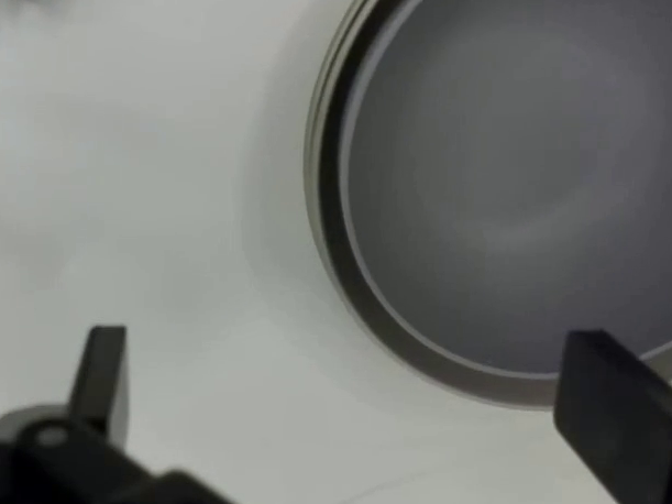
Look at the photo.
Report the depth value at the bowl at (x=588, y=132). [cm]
37.6 cm
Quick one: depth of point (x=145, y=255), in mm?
361 mm
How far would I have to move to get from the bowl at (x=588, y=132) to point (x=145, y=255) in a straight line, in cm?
20.2 cm
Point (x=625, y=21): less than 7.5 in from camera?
no
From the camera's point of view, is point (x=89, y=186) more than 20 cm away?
yes
